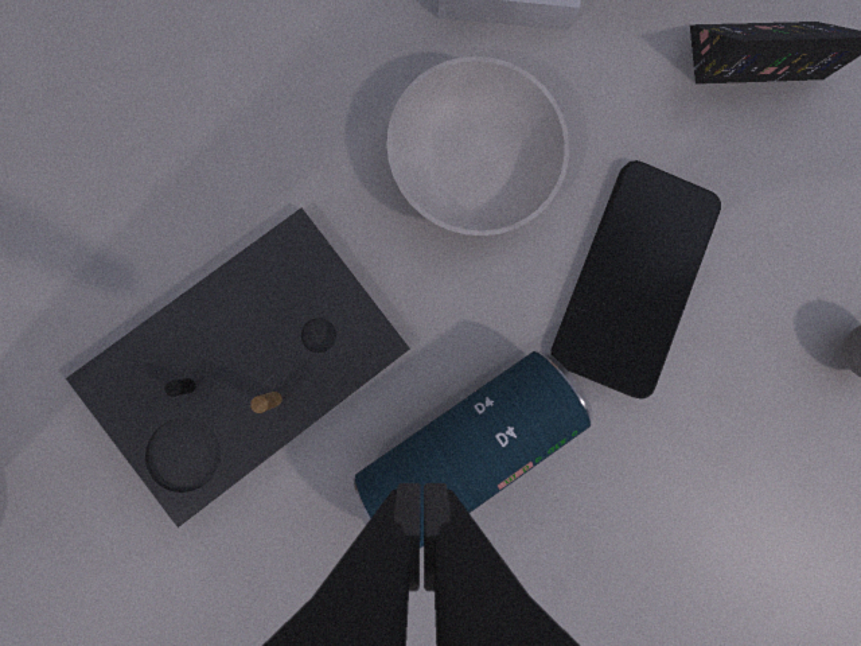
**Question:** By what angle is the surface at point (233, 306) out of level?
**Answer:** about 0 degrees

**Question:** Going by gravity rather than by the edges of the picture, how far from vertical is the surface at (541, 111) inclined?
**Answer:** about 34 degrees

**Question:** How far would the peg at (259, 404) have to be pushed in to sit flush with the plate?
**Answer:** about 2.9 cm

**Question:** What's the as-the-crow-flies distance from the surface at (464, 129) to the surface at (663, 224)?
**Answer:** about 14.1 cm

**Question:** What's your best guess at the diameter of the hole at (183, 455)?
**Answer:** about 4.3 cm

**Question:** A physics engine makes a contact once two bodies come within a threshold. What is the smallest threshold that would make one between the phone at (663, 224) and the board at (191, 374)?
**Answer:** about 8.9 cm

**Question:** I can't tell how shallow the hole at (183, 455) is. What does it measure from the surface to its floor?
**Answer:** about 0.4 cm

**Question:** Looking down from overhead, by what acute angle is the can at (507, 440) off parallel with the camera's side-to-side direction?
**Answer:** about 34 degrees

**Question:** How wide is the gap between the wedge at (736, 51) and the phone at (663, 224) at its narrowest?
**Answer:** about 6.9 cm

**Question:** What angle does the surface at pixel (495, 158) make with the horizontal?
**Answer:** about 0 degrees

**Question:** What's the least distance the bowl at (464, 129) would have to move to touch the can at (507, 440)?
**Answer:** about 7.2 cm

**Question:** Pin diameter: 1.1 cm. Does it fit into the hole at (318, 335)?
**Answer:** yes

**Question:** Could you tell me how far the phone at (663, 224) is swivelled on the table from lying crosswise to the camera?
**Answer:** about 68 degrees

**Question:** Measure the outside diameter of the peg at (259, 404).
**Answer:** about 0.9 cm

